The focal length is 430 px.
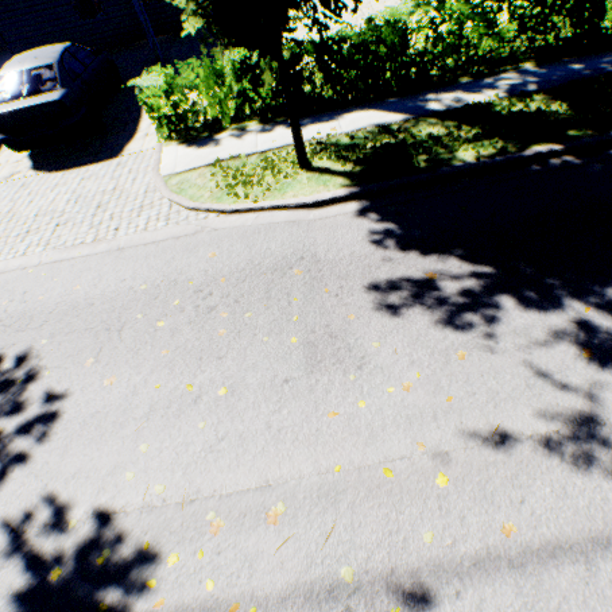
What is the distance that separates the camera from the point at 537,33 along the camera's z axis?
864 cm

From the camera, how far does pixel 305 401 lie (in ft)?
14.6

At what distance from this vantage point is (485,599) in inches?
117

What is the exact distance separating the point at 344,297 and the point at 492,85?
6.20 m

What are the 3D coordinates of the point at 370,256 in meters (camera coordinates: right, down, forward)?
(0.88, -0.66, 5.87)

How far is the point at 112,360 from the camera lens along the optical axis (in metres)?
5.44

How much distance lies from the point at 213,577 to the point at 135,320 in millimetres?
3495

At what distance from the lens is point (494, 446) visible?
3.71m

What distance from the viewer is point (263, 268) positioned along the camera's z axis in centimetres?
610

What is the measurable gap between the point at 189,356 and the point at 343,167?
4.22 metres

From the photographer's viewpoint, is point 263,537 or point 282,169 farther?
point 282,169

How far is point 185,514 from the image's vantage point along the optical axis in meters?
3.88

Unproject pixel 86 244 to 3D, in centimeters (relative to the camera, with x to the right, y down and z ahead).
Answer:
(-362, -100, 743)

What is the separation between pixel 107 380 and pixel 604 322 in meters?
5.58

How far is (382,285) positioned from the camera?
544 cm

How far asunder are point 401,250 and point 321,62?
17.0 feet

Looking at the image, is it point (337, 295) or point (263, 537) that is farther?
point (337, 295)

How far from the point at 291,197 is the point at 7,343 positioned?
15.0 ft

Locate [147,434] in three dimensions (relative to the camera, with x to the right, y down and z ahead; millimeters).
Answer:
(-1652, 1358, 4559)

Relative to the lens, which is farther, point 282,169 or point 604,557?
point 282,169

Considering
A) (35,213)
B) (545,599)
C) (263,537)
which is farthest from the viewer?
(35,213)

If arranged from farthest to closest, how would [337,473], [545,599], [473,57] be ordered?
[473,57], [337,473], [545,599]

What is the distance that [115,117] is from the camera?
11657 millimetres
